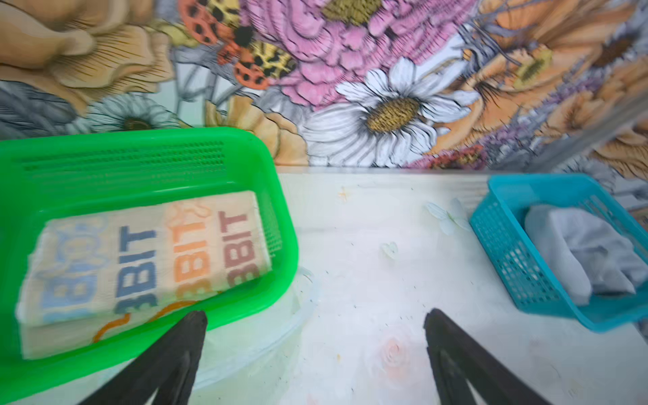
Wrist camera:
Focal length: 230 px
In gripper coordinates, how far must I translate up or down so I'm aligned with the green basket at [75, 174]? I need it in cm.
down by 3.2 cm
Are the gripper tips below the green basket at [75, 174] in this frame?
yes
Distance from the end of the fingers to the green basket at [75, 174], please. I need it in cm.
41.3 cm
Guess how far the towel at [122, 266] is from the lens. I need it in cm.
28.5 cm
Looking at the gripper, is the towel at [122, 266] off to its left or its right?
left
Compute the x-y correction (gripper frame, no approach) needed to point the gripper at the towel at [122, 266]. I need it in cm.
left by 23.9 cm, then down by 11.5 cm
